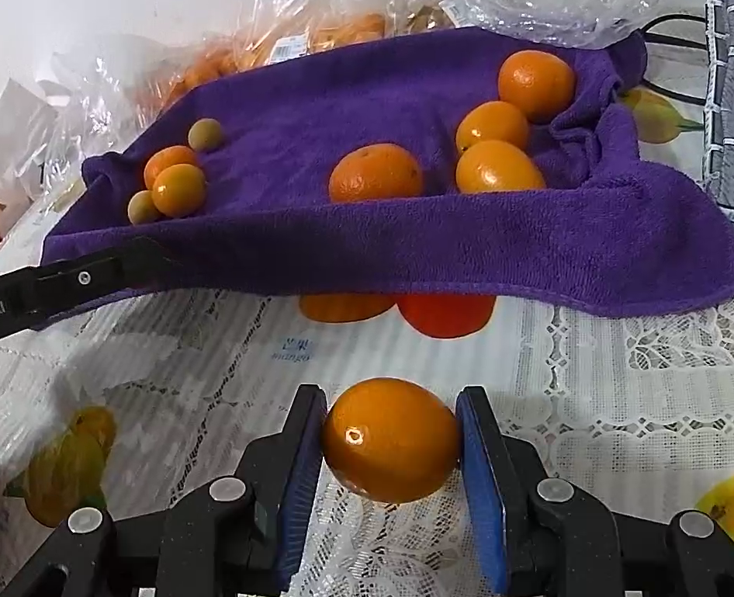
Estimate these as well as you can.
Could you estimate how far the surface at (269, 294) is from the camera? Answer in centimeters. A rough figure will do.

Close to 21cm.

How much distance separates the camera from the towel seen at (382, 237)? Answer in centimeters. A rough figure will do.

I'd estimate 17cm.

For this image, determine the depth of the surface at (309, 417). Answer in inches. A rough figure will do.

That's 4in.

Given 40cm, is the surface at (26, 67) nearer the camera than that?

nope

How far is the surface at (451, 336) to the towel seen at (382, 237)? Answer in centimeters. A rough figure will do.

Looks like 4cm.

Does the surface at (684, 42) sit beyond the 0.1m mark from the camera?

yep

